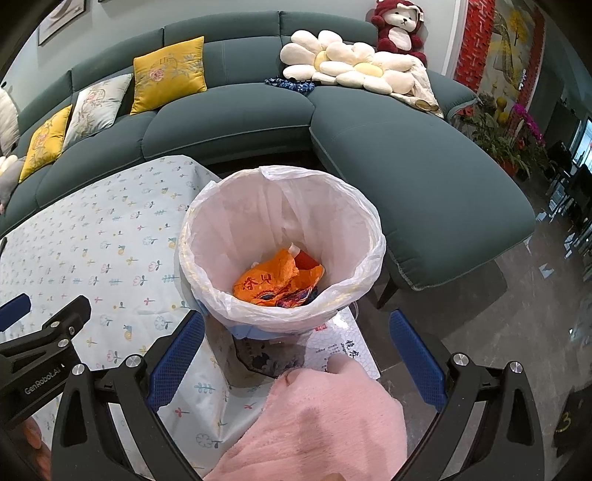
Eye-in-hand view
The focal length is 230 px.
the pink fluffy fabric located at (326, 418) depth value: 0.139 m
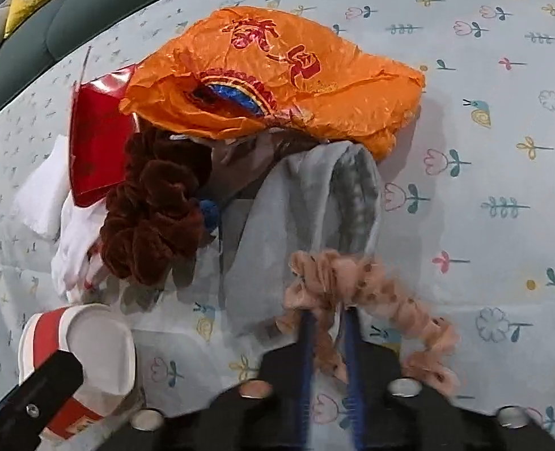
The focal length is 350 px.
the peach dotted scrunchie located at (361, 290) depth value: 0.123 m
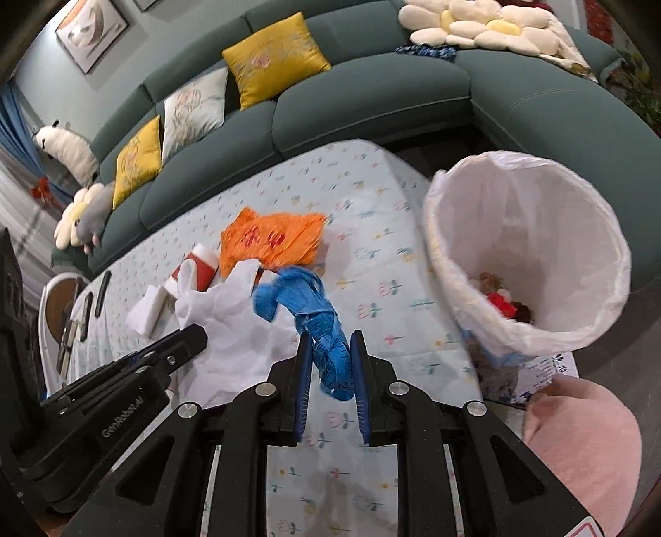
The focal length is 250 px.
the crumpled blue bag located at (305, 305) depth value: 0.129 m
